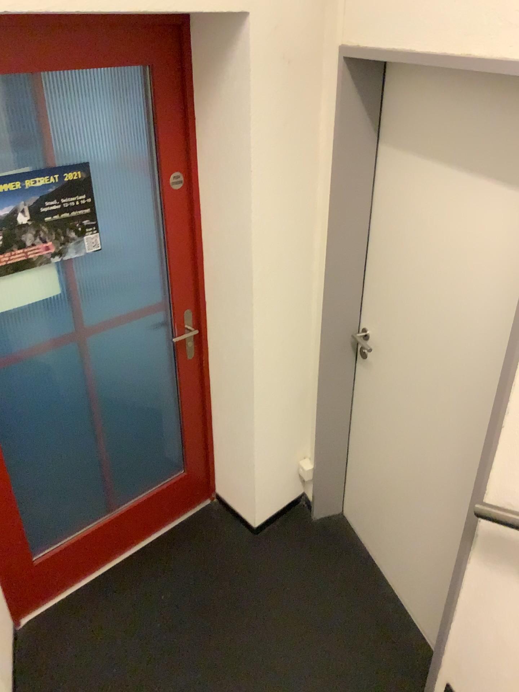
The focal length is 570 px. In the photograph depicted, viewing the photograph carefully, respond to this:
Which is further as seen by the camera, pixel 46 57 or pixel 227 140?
pixel 227 140

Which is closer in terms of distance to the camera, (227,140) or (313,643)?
(227,140)

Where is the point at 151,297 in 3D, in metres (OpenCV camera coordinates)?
(-0.41, -0.16, 2.23)

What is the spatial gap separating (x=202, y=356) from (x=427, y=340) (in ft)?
3.13

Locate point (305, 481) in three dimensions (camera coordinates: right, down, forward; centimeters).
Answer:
(23, 69, 277)

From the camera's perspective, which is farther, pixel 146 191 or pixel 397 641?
pixel 397 641

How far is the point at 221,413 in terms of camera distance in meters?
2.49

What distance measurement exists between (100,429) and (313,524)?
112 centimetres

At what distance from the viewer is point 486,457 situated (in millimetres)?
1472

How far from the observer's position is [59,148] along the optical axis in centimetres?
179

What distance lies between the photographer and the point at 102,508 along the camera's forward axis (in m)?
2.50

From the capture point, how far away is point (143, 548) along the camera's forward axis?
2.61 metres

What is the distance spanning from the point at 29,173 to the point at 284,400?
134 centimetres

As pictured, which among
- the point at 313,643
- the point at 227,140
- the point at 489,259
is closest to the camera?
the point at 489,259

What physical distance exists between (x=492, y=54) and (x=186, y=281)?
1.38 metres

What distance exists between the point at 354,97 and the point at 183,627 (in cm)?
205

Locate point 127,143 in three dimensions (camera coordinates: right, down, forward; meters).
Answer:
(-0.46, -0.69, 2.02)

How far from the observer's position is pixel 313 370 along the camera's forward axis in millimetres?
2455

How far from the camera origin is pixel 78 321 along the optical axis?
204cm

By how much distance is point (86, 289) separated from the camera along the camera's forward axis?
202 cm

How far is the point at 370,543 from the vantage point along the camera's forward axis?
8.37ft

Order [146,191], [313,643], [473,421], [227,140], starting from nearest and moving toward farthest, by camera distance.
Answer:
[473,421]
[227,140]
[146,191]
[313,643]

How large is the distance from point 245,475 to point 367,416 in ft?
1.97
